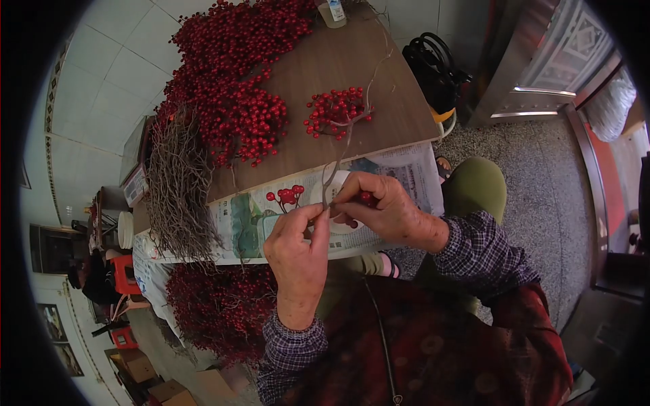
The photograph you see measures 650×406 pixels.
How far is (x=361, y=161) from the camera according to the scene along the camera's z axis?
1.244ft

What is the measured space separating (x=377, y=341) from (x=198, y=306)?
31.74 inches

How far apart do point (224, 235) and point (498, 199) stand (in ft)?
1.957

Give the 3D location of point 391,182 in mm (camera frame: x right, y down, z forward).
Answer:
(59, -26, 231)

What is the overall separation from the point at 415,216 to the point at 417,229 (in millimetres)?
16

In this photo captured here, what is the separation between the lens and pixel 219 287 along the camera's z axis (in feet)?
2.269

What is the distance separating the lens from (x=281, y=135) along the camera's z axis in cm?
40.7

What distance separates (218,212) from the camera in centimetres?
45.9

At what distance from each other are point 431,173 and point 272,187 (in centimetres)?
31.6

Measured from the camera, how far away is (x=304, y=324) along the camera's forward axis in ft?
0.763

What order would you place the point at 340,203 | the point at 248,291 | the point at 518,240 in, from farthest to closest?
the point at 518,240 > the point at 248,291 > the point at 340,203

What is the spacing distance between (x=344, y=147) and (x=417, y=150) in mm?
135

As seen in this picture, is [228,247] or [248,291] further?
[248,291]

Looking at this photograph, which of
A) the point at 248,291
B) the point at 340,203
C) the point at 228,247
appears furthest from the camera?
the point at 248,291

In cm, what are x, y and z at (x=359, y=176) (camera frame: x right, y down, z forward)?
(2.2, -3.3, 23.3)

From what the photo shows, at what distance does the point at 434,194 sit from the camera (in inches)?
13.31

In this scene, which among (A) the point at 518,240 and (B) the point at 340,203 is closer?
(B) the point at 340,203

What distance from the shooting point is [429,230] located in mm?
244

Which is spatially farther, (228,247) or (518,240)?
(518,240)

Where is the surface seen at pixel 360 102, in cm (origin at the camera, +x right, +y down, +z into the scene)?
(3.9, -19.4, 35.9)

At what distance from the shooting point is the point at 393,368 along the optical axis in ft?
0.671

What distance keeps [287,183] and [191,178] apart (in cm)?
27.9

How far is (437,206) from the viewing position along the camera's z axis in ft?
1.100
